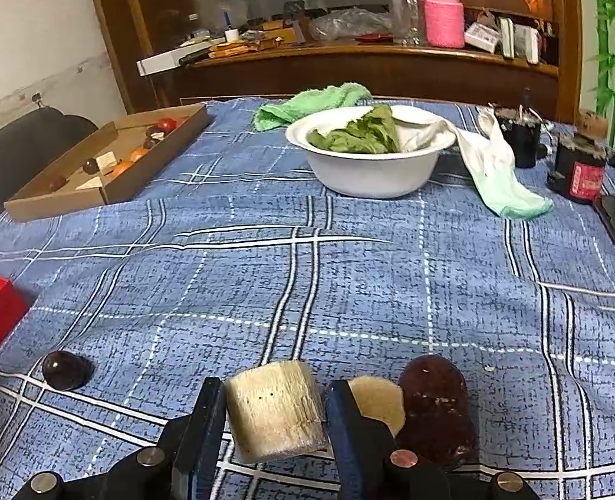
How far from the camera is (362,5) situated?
79.5 centimetres

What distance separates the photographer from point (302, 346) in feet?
0.63

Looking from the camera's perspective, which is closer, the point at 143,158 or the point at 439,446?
the point at 439,446

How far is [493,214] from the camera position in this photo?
10.61 inches

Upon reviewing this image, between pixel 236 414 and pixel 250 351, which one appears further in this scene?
pixel 250 351

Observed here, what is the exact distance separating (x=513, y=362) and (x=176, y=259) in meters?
0.24

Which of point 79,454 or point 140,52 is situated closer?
point 79,454

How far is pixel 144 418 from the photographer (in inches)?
6.30

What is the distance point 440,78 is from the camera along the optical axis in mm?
641

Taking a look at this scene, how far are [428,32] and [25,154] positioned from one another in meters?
1.28

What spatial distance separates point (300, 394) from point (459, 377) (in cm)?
7.5

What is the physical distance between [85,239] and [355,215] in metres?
0.27

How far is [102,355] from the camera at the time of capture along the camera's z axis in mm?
194

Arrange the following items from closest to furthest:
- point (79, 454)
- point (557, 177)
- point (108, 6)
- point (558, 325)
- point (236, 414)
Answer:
point (236, 414) → point (79, 454) → point (558, 325) → point (557, 177) → point (108, 6)

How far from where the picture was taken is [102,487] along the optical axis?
55 mm

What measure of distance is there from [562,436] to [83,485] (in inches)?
7.46

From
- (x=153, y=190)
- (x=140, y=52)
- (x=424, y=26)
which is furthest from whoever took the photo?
(x=140, y=52)

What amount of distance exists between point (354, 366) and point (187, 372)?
0.09 m

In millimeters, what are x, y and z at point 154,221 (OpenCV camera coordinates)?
(-142, -29, 319)

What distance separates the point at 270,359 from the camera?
0.616 ft

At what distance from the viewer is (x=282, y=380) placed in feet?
0.36

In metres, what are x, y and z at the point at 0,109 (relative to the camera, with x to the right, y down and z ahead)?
(-1.183, -0.617, 0.972)

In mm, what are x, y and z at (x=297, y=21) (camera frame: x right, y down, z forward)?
(-10, -565, 764)
